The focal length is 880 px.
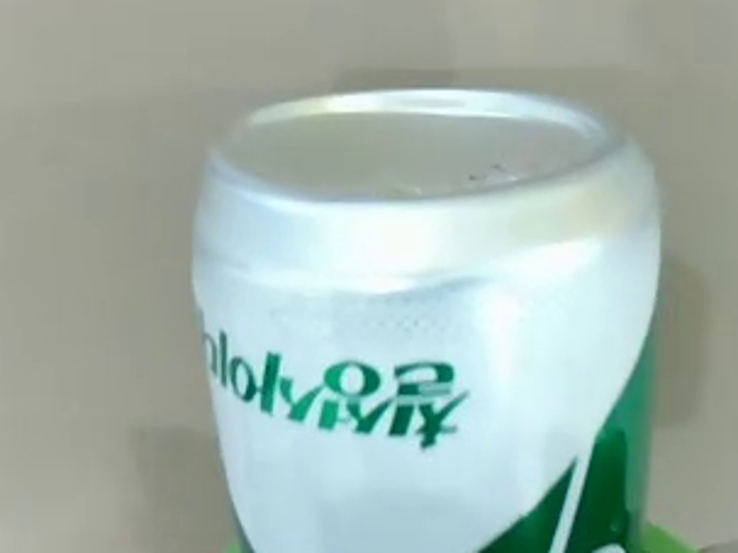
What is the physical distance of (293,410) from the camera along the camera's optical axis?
7.8 cm

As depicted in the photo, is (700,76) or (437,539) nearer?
(437,539)

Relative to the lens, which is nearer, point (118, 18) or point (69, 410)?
point (118, 18)

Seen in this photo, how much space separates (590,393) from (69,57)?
0.083 metres

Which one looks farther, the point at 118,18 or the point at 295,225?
the point at 118,18

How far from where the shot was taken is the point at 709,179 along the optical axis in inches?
4.38

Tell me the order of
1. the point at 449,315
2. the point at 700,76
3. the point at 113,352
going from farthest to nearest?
the point at 113,352 > the point at 700,76 > the point at 449,315

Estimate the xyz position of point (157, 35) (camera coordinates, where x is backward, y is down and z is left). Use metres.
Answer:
(-0.113, -0.032, 0.029)

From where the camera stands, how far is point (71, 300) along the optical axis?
0.439 feet

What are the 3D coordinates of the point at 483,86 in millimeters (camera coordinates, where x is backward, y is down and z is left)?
(-110, -24, -15)

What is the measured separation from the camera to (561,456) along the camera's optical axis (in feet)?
0.256

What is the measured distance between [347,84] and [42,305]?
6.2 cm

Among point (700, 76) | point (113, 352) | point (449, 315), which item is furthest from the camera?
point (113, 352)

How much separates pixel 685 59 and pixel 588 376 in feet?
0.165

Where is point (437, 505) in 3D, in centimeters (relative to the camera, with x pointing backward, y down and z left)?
(-7.7, 2.1, -0.6)

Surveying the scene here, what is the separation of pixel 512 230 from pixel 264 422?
0.029 m

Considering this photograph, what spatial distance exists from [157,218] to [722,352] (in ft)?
0.277

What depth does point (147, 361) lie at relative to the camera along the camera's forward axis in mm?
137

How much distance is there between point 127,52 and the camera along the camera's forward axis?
0.376ft

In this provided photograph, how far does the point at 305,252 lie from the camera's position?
0.072 meters

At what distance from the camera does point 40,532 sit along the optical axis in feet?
0.522

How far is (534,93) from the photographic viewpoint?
0.355ft

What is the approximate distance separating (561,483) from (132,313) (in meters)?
0.078
